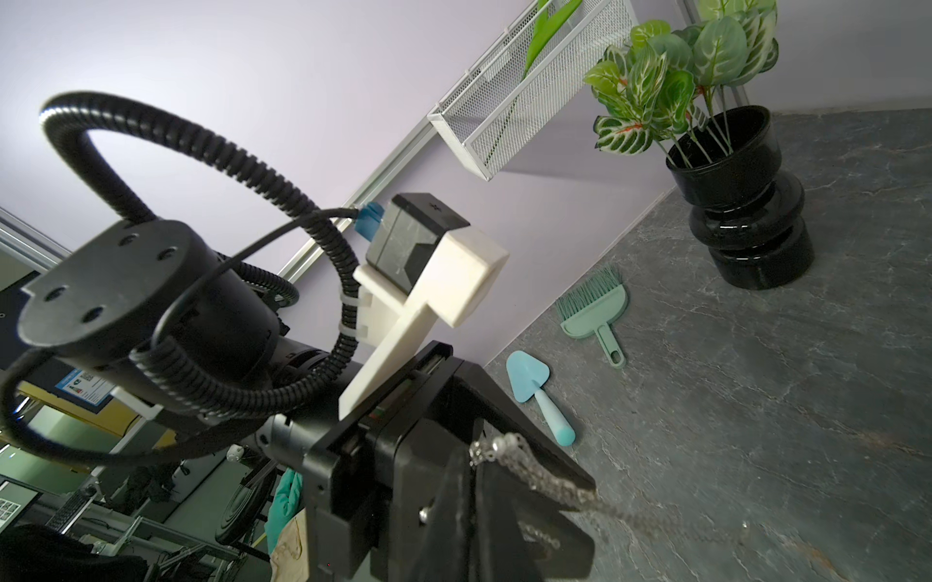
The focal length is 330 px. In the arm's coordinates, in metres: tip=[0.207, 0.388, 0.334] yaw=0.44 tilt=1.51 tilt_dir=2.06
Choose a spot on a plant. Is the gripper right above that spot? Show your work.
Plant: pixel (648, 77)
Going straight down, the gripper lands: below the image
Error right in the image ≈ 0.186 m
Error up in the image ≈ 0.309 m
Image right, in the arm's axes = (cos(yaw), sin(yaw)) = (cos(0.44), sin(0.44)) = (0.905, 0.426)
Image up, in the arm's axes = (-sin(yaw), cos(yaw)) = (-0.426, 0.905)
Move = error right × image right + error up × image up = 0.186 × (0.905, 0.426) + 0.309 × (-0.426, 0.905) = (0.037, 0.359) m
Target = tip + move = (0.207, 0.388) + (0.037, 0.359) = (0.244, 0.747) m
Distance to move = √(0.037² + 0.359²) = 0.361 m
Lined up (within 0.02 m)? 0.361 ≥ 0.02, so no
